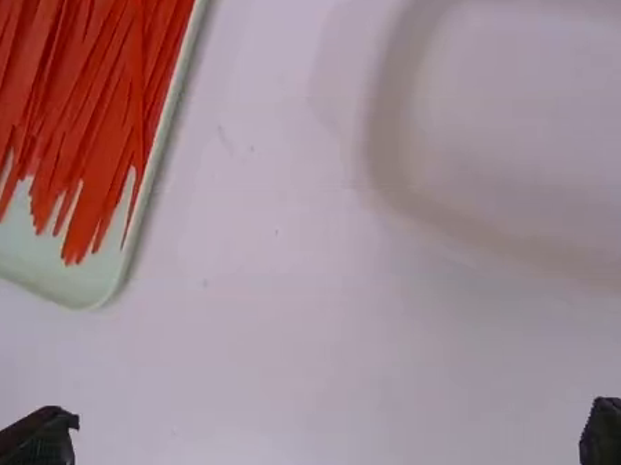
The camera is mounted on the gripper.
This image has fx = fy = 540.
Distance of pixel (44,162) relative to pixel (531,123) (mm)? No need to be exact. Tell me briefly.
roughly 281 millimeters
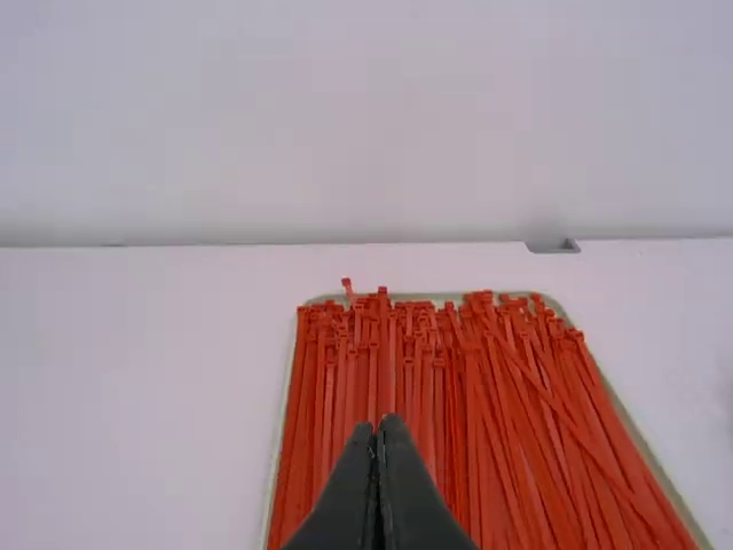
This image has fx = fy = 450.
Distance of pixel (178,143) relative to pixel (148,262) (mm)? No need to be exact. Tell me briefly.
roughly 144 millimeters
